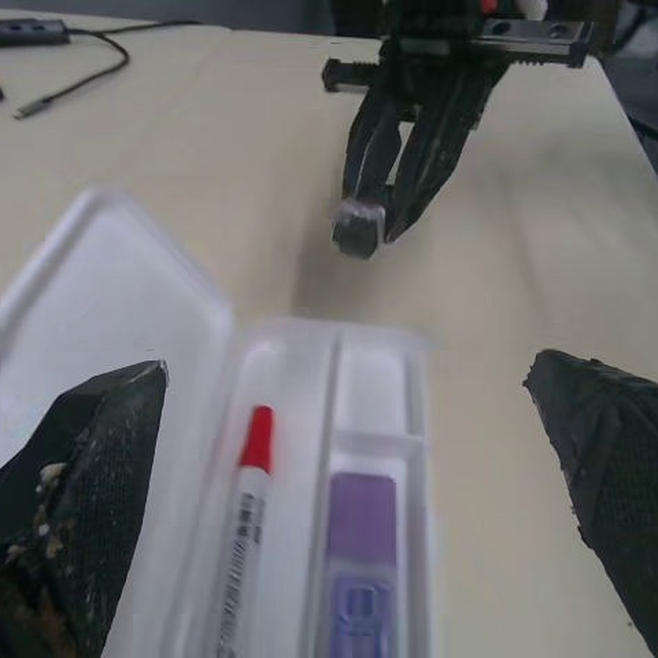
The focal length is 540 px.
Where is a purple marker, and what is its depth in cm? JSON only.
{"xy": [358, 616], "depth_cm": 17.3}
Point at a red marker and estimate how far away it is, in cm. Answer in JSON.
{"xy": [255, 466], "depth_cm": 21.2}
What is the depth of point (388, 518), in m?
0.198
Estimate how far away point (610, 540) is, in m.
0.077
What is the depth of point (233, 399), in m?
0.240
